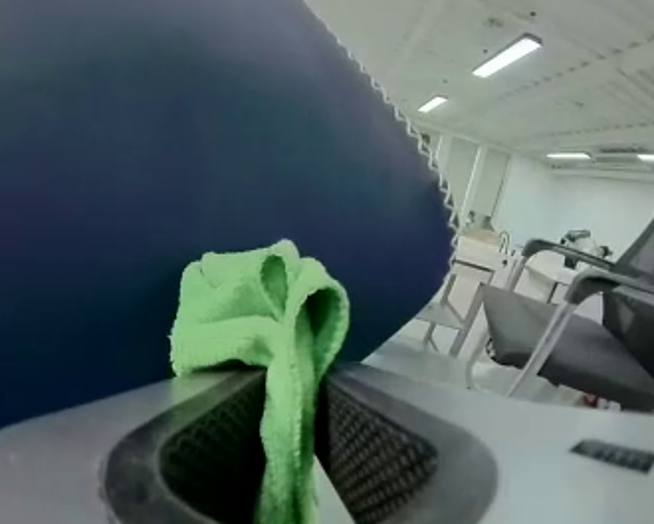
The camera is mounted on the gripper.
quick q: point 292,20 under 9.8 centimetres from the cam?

no

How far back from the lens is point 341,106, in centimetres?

14.0

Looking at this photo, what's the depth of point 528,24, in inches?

80.0

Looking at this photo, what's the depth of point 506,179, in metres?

5.496

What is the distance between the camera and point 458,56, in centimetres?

332.8

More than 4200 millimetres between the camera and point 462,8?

no

